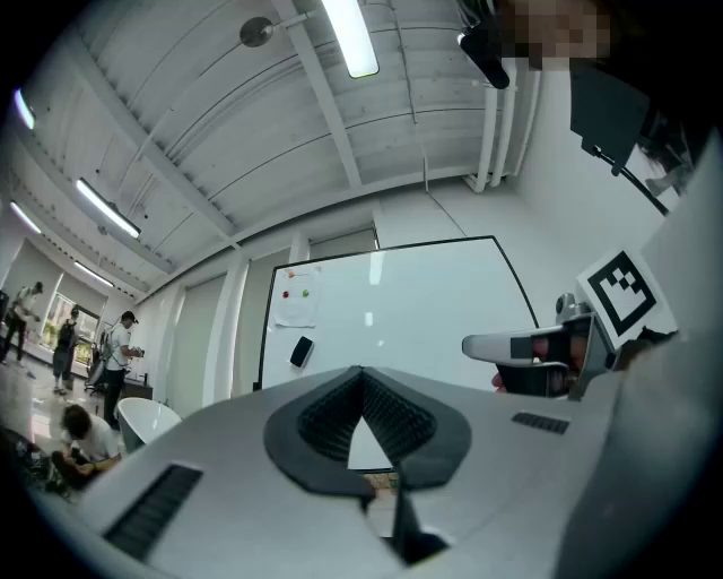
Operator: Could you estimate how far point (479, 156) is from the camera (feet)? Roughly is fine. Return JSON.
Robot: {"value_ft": 4}
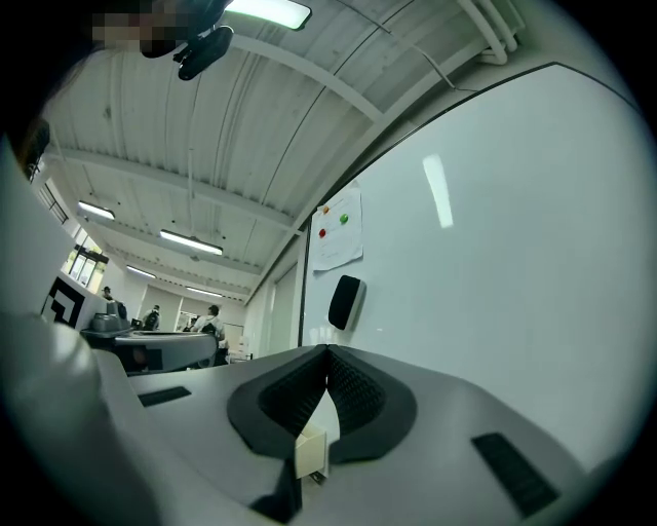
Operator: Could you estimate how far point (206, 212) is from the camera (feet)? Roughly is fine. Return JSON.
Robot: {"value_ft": 7}
